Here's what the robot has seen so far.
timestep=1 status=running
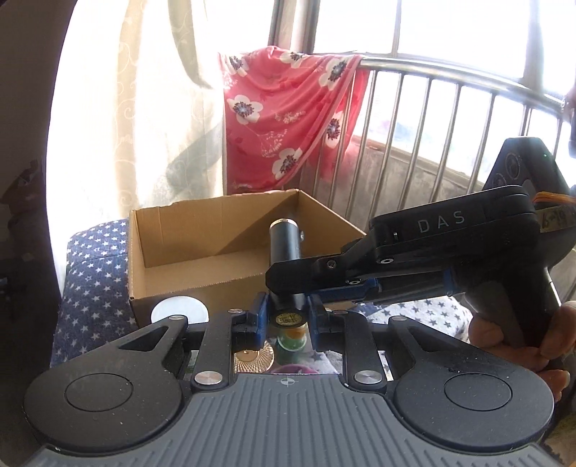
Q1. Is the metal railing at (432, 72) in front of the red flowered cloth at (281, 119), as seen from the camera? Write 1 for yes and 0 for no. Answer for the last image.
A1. 1

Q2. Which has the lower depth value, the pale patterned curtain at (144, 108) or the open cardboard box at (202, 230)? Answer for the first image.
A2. the open cardboard box

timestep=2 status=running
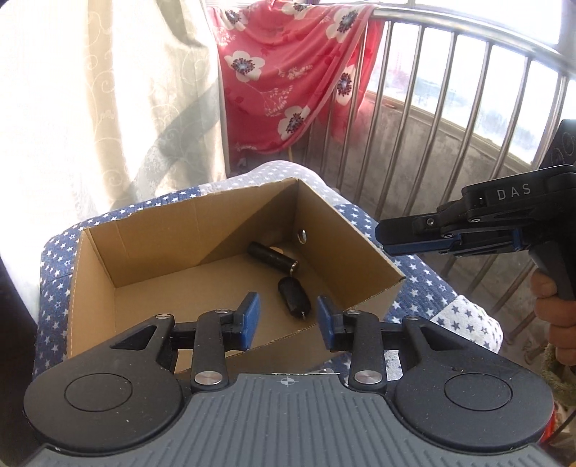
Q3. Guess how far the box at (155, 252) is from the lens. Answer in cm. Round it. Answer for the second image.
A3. about 32 centimeters

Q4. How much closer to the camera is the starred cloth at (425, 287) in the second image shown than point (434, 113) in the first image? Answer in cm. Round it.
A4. 63 centimeters

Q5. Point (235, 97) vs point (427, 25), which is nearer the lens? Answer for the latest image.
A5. point (427, 25)

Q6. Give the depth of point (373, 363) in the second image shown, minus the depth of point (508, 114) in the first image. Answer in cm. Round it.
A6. -65 centimeters

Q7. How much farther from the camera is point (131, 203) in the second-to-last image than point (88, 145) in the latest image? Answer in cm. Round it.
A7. 27 centimeters

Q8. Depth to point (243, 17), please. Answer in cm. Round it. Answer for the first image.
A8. about 133 centimeters

